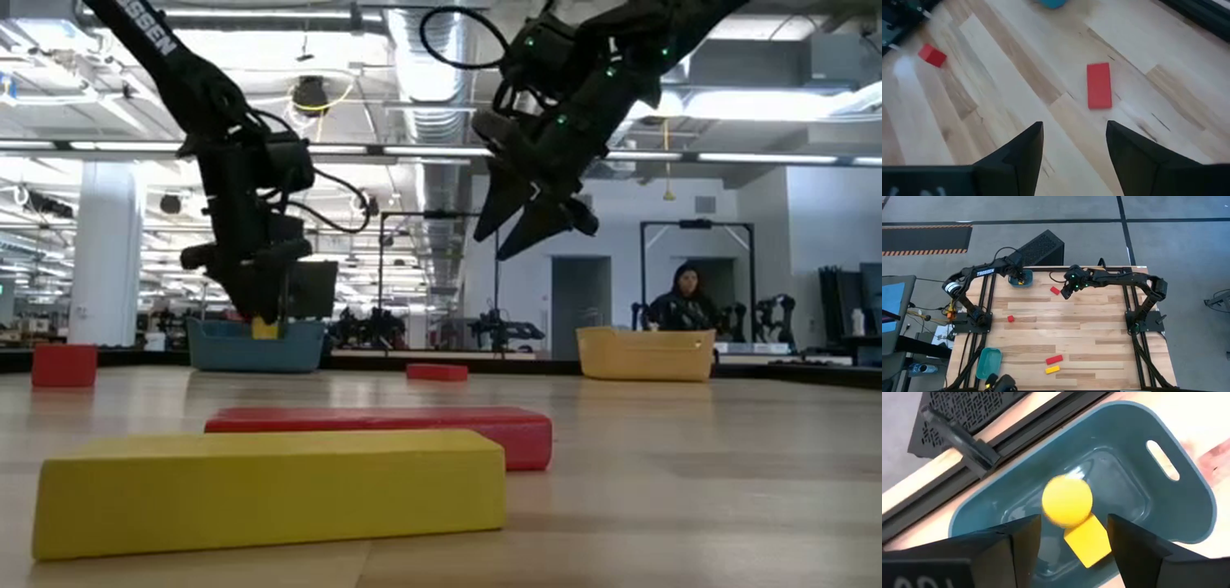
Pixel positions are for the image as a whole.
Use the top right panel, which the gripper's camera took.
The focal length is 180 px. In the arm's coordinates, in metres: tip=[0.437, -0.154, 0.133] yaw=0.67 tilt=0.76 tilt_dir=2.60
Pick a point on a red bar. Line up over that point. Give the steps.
Red bar: at (1099, 85)
Spot straight below the gripper: (1098, 146)
Gap right in the image ≈ 0.008 m
Gap up in the image ≈ 0.075 m
Image right, in the arm's axes = (cos(yaw), sin(yaw)) = (cos(0.67), sin(0.67)) = (0.784, 0.621)
Image up, in the arm's axes = (-sin(yaw), cos(yaw)) = (-0.621, 0.784)
Move = gap right × image right + gap up × image up = 0.008 × (0.784, 0.621) + 0.075 × (-0.621, 0.784) = (-0.040, 0.064) m
Goal = tip + move = (0.437, -0.154) + (-0.040, 0.064) = (0.397, -0.090) m
Length of the move = √((-0.040)² + 0.064²) = 0.075 m
Lined up already (within 0.02 m)? 0.075 ≥ 0.02, so no
